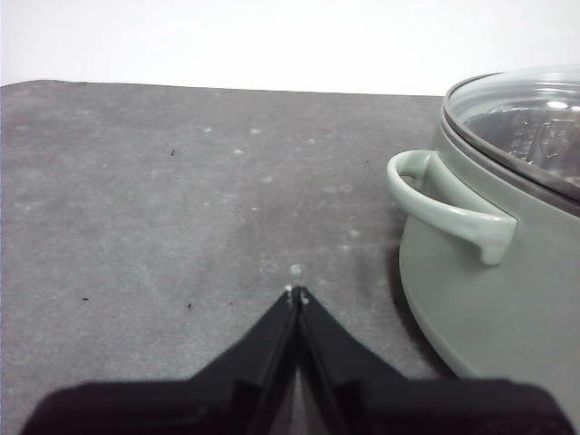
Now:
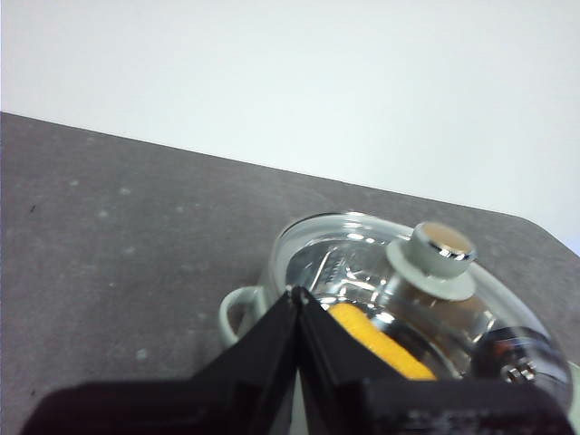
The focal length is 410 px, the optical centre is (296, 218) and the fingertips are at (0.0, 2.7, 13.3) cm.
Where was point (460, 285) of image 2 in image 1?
out of view
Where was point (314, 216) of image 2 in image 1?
[481, 77]
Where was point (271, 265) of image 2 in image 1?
[445, 126]
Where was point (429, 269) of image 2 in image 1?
out of view
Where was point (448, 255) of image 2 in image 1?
out of view
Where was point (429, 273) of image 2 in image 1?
out of view
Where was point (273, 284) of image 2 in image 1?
[454, 144]
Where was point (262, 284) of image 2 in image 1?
[437, 147]
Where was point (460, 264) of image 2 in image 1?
out of view
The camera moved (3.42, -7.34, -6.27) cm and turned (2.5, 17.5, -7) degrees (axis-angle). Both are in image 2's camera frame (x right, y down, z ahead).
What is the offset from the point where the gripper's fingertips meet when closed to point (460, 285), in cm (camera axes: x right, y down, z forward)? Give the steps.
Same point in image 1: out of view, so can't triangulate
Estimated depth ≈ 29.2 cm
Right of the camera = (x - centre x) × depth / focal length = (460 - 296) × 29.2 / 410 = 11.7 cm
Down from the camera = (y - centre y) × depth / focal length = (285 - 218) × 29.2 / 410 = 4.8 cm
Offset = (right, down, depth) - fingertips = (11.7, 4.8, 29.2) - (0.0, 2.7, 13.3) = (11.7, 2.1, 15.9) cm
If I closed now, would that point be between the fingertips? no
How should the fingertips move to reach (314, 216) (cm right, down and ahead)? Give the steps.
Same point in image 1: (481, 77)
Lens distortion: small
Without the rotation = (481, 77) rotated by (-2.5, -17.5, 7) degrees = (357, 122)
Disparity in y = 122 - 216 = -94 px
Pixels from centre = 122 - 218 = -96 px
Depth = (focal length × move down - pixels from centre × move ahead) / disparity = (410 × (-7.34) - (-96) × (-6.27)) / (-94) = (-3009.4 - 601.92) / (-94) = -3611.32 / (-94) = 38.4 cm
Right of the camera = (x - centre x) × depth / focal length = (314 - 296) × 38.4 / 410 = 1.7 cm
Down from the camera = (y - centre y) × depth / focal length = (216 - 218) × 38.4 / 410 = -0.2 cm
Offset = (right, down, depth) - fingertips = (1.7, -0.2, 38.4) - (0.0, 2.7, 13.3) = (1.7, -2.9, 25.1) cm
If I closed now, would that point be between the fingertips? no
